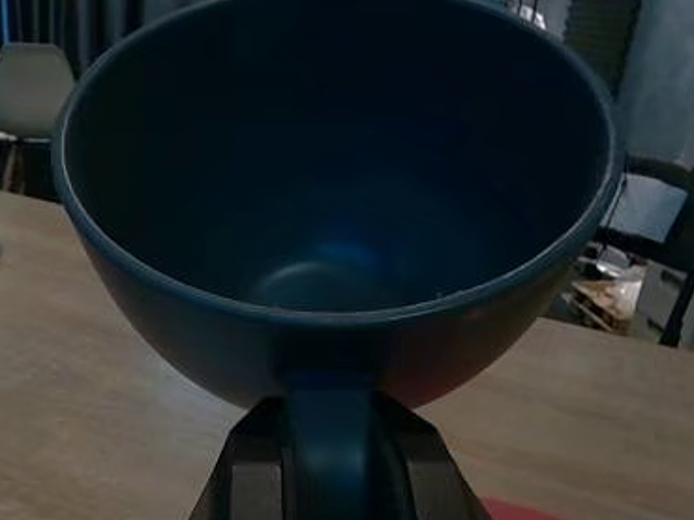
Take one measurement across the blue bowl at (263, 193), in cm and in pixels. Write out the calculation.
Real size ≈ 7.9 cm
Endpoints: (60, 193), (612, 193)
Apparent size = 612 - 60 = 552 px
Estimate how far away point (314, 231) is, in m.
0.18
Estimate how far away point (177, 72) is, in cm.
15.1
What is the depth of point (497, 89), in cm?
14.5
